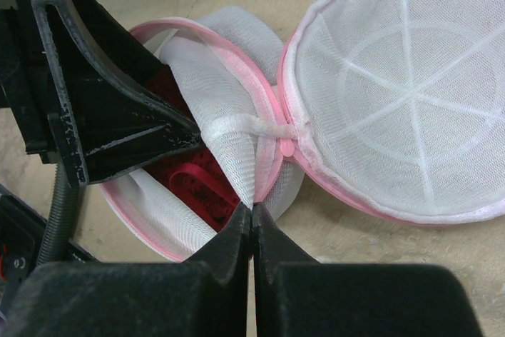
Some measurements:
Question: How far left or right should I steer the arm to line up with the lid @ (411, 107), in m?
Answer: right 0.097

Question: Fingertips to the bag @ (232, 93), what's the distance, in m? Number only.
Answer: 0.060

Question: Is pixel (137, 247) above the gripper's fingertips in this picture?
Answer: no

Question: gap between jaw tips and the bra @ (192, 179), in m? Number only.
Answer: 0.043

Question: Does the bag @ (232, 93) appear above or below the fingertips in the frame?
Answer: above

